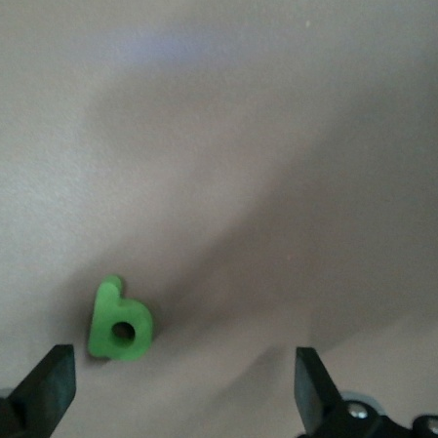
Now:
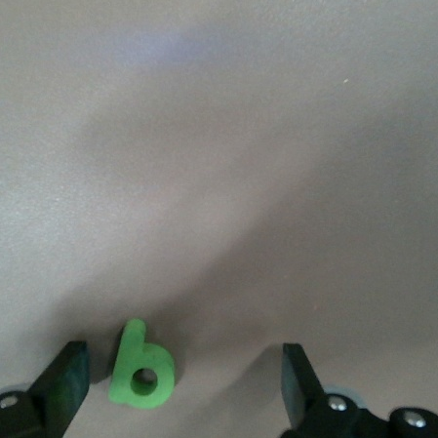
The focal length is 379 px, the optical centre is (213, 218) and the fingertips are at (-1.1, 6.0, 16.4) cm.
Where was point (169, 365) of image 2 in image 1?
[145, 318]
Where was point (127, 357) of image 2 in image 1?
[103, 312]
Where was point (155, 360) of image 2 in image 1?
[131, 314]
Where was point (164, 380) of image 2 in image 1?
[141, 333]
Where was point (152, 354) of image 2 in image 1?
[128, 308]
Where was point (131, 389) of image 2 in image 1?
[109, 342]
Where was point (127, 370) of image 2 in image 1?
[104, 324]
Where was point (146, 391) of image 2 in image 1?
[125, 344]
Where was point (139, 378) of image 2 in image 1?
[117, 331]
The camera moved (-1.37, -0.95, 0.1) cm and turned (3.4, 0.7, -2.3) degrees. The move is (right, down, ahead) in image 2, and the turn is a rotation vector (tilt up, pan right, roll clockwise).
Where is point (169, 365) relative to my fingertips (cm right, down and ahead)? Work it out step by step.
Same point in image 1: (145, 318)
Lens distortion: small
Corrected for the turn = (145, 318) rotated by (-3.4, -0.7, 2.3) degrees = (134, 340)
Shift in x = 134 - 169 = -35 px
Pixels from centre = 134 - 213 = -79 px
Depth = (focal length * move right - pixels from centre * move ahead) / shift = (379 * (-1.37) - (-79) * 0.1) / (-35) = (-519.23 - (-7.9)) / (-35) = -511.33 / (-35) = 14.6 cm
Right of the camera = (x - centre x) * depth / focal length = (169 - 213) * 14.6 / 379 = -1.7 cm
Down from the camera = (y - centre y) * depth / focal length = (365 - 218) * 14.6 / 379 = 5.7 cm
From the fingertips = (right, down, depth) - fingertips = (-1.7, 5.7, 14.6) - (-1.1, 6.0, 16.4) = (-0.6, -0.3, -1.8) cm
Would the fingertips close on that exact spot? yes
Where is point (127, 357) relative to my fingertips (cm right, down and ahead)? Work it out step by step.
Same point in image 1: (103, 312)
Lens distortion: small
Corrected for the turn = (103, 312) rotated by (-3.4, -0.7, 2.3) degrees = (92, 332)
Shift in x = 92 - 127 = -35 px
Pixels from centre = 92 - 213 = -121 px
Depth = (focal length * move right - pixels from centre * move ahead) / shift = (379 * (-1.37) - (-121) * 0.1) / (-35) = (-519.23 - (-12.1)) / (-35) = -507.13 / (-35) = 14.5 cm
Right of the camera = (x - centre x) * depth / focal length = (127 - 213) * 14.5 / 379 = -3.3 cm
Down from the camera = (y - centre y) * depth / focal length = (357 - 218) * 14.5 / 379 = 5.3 cm
From the fingertips = (right, down, depth) - fingertips = (-3.3, 5.3, 14.5) - (-1.1, 6.0, 16.4) = (-2.2, -0.7, -1.9) cm
Would the fingertips close on that exact spot? maybe
